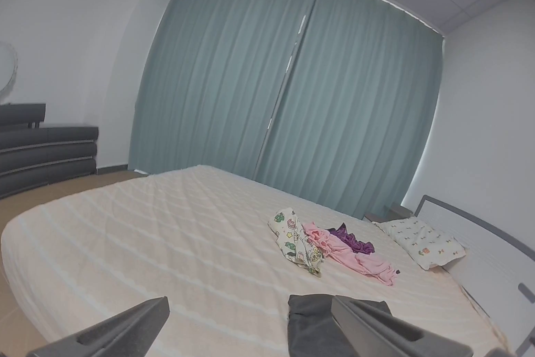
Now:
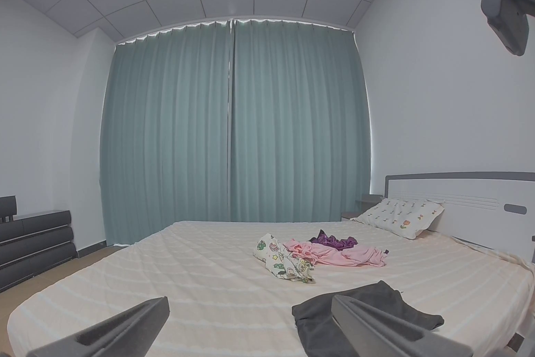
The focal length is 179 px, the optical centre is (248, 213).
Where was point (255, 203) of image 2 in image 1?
[285, 170]
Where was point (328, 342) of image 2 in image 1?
[313, 348]
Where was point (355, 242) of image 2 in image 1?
[372, 249]
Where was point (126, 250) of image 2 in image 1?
[143, 180]
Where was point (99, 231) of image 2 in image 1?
[123, 153]
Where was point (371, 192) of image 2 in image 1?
[403, 204]
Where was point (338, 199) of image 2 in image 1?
[368, 197]
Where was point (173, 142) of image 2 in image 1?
[221, 82]
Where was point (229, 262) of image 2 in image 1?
[241, 224]
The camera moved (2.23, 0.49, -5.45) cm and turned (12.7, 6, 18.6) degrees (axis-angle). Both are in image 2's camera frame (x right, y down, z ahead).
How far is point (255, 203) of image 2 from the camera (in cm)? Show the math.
Match in image 1: (285, 170)
Lens distortion: small
With the camera's turn undone = (285, 170) rotated by (-12.7, -6, -18.6) degrees = (257, 204)
Disparity in x = 257 - 255 = 2 px, too small to triangulate
Estimated depth: about 188.3 cm
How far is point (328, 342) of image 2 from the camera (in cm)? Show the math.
Match in image 1: (313, 348)
Lens distortion: too large to triangulate
Estimated depth: about 27.8 cm
